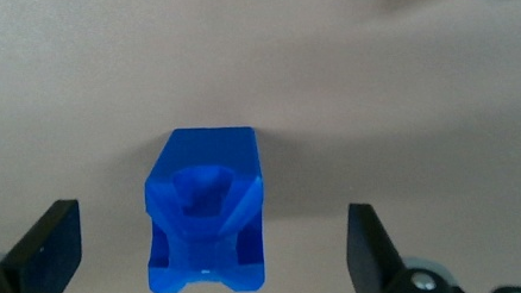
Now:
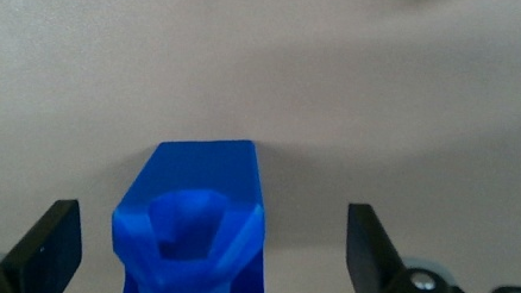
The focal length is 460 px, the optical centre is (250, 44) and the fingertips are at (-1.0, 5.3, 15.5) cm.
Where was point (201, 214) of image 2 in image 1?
[213, 184]
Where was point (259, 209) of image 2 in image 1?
[259, 179]
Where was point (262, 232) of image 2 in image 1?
[261, 197]
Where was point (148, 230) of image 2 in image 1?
[173, 194]
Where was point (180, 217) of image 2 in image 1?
[196, 187]
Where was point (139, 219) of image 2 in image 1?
[166, 187]
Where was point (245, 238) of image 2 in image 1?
[248, 201]
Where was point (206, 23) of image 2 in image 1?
[212, 27]
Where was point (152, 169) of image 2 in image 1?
[171, 150]
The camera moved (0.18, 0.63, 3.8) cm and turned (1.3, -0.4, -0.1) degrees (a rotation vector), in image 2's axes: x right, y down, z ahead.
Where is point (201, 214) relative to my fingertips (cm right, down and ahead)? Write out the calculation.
Match in image 1: (213, 184)
Lens distortion: small
With the camera's turn undone = (213, 184) rotated by (-1.3, 0.4, 0.1) degrees = (216, 195)
Parallax in y = 195 - 214 = -19 px
Pixels from centre = 195 - 44 = 151 px
Depth = (focal length * move down - pixels from centre * move ahead) / parallax = (460 * 0.63 - 151 * 3.8) / (-19) = (289.8 - 573.8) / (-19) = -284 / (-19) = 14.9 cm
Right of the camera = (x - centre x) * depth / focal length = (201 - 250) * 14.9 / 460 = -1.6 cm
Down from the camera = (y - centre y) * depth / focal length = (214 - 44) * 14.9 / 460 = 5.5 cm
From the fingertips = (right, down, depth) - fingertips = (-1.6, 5.5, 14.9) - (-1.0, 5.3, 15.5) = (-0.6, 0.2, -0.6) cm
Is that point where the fingertips would close? yes
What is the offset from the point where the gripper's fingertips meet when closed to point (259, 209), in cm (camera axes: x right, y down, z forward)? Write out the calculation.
Match in image 1: (259, 179)
Lens distortion: small
With the camera's turn undone = (259, 179) rotated by (-1.3, 0.4, 0.1) degrees = (262, 190)
Parallax in y = 190 - 209 = -19 px
Pixels from centre = 190 - 44 = 146 px
Depth = (focal length * move down - pixels from centre * move ahead) / parallax = (460 * 0.63 - 146 * 3.8) / (-19) = (289.8 - 554.8) / (-19) = -265 / (-19) = 13.9 cm
Right of the camera = (x - centre x) * depth / focal length = (259 - 250) * 13.9 / 460 = 0.3 cm
Down from the camera = (y - centre y) * depth / focal length = (209 - 44) * 13.9 / 460 = 5.0 cm
From the fingertips = (right, down, depth) - fingertips = (0.3, 5.0, 13.9) - (-1.0, 5.3, 15.5) = (1.3, -0.3, -1.6) cm
Is that point where the fingertips would close? yes
